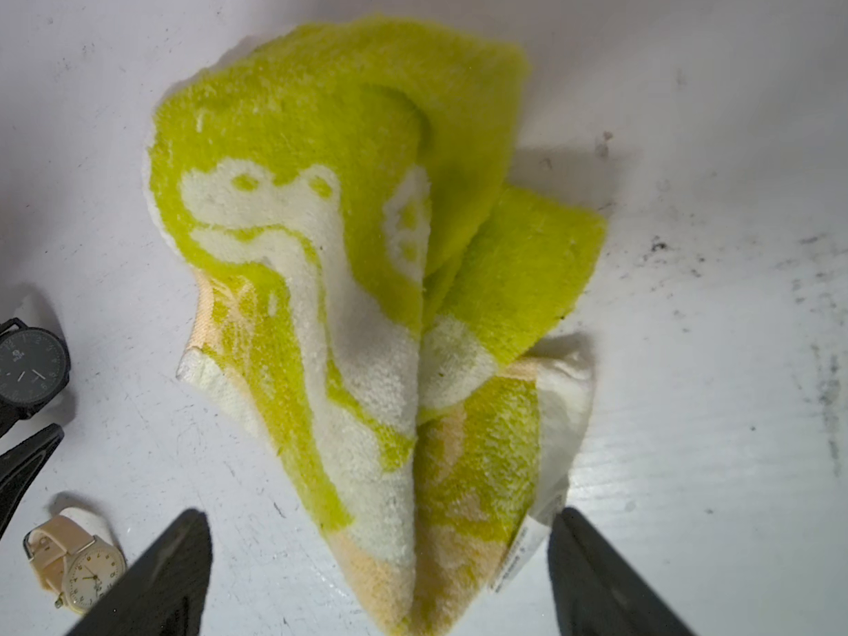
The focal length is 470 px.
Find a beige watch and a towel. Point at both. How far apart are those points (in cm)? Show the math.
Beige watch: at (78, 564), depth: about 26.6 cm
Towel: at (386, 271), depth: about 11.0 cm
Offset in the image plane: about 23.5 cm
Depth offset = 26.6 - 11.0 = 15.6 cm
Distance = sqrt(offset in the image plane^2 + depth offset^2) = sqrt(23.5^2 + 15.6^2) = 28.2 cm
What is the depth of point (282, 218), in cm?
12.5
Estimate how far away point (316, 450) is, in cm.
13.3
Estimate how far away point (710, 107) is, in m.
0.135
